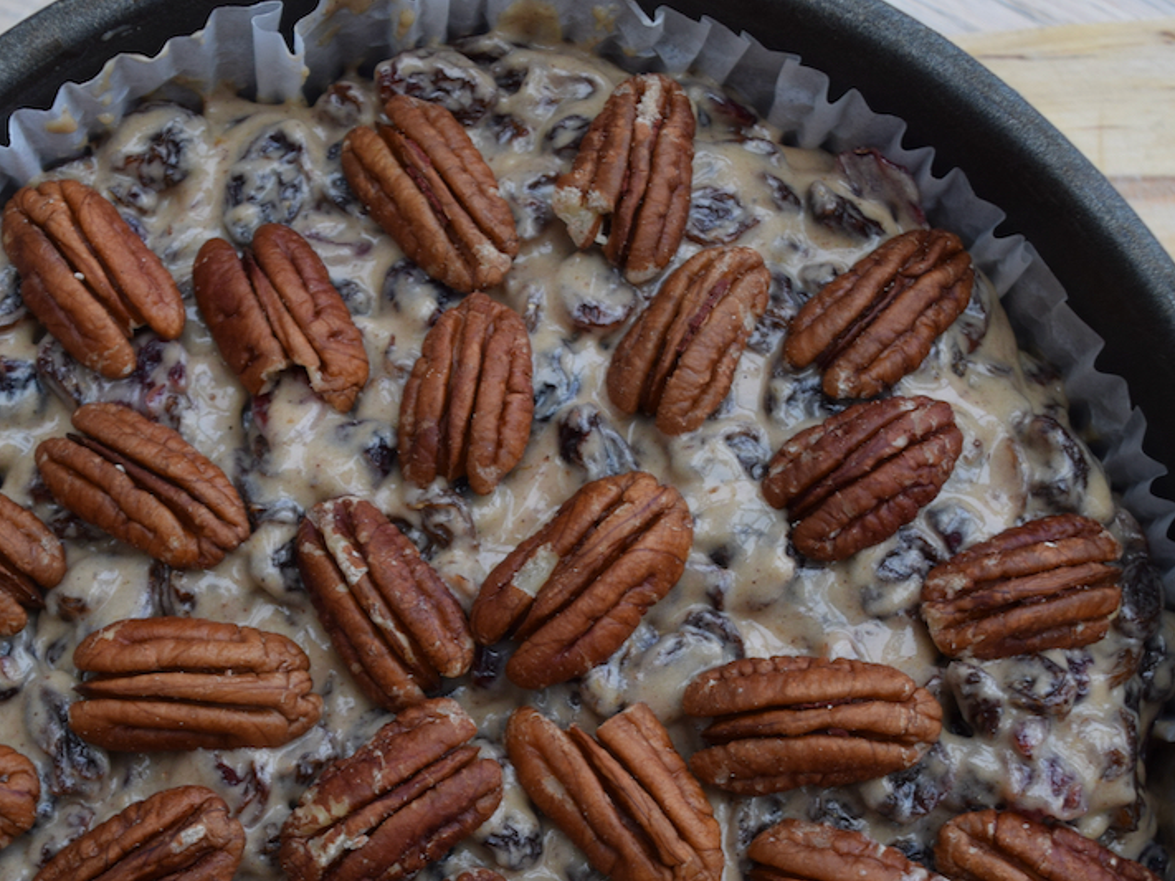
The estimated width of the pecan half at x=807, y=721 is 1.7 cm.
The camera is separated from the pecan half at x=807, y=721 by 26.9 cm.
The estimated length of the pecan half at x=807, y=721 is 3.4 cm.
